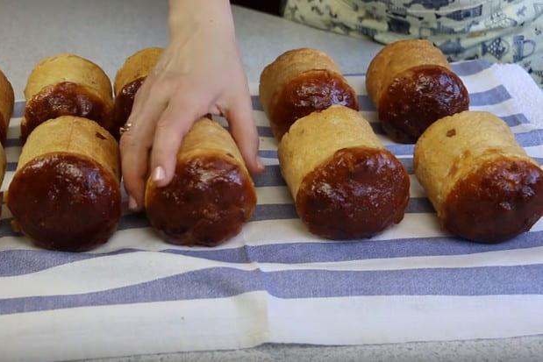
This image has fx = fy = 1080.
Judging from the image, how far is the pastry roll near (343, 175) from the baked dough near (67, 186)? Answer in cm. 17.0
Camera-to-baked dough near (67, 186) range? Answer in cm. 65.6
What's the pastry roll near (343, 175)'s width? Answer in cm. 6.8
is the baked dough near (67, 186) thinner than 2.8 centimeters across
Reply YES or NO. NO.
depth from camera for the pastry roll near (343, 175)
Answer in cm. 67.3
